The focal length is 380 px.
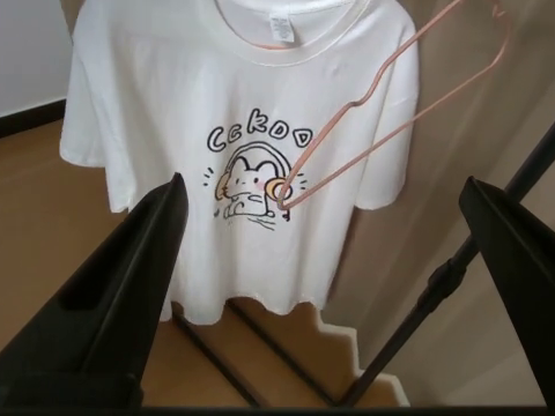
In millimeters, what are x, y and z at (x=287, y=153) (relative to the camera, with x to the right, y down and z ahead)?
(17, -99, 674)

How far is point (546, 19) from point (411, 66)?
19.1 cm

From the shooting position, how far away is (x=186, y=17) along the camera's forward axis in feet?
1.690

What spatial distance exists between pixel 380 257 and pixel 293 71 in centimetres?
60.7

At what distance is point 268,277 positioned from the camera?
883 mm

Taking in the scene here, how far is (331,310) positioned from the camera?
134.3 cm

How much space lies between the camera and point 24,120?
1.615 metres

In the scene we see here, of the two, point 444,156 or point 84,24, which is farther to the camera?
point 444,156

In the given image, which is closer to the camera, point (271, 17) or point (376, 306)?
point (271, 17)

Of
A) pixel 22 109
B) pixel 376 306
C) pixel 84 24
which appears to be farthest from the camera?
pixel 22 109

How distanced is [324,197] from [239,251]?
0.229 m

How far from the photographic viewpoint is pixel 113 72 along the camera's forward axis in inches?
20.53

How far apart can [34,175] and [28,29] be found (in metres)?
0.566

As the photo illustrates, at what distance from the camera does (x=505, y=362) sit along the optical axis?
2.710 feet

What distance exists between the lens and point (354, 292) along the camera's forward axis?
1190 millimetres

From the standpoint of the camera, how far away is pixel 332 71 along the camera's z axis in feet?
1.903

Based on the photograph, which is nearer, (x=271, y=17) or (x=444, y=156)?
(x=271, y=17)

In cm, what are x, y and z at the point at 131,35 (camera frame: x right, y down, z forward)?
(-19.9, -23.5, 51.5)

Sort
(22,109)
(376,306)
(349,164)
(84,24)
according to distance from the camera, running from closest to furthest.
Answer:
(84,24) → (349,164) → (376,306) → (22,109)

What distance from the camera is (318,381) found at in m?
1.284

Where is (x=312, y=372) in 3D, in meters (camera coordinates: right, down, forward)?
(0.123, 0.579, 1.305)

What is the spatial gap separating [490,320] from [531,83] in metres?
0.535

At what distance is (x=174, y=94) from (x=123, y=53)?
90mm
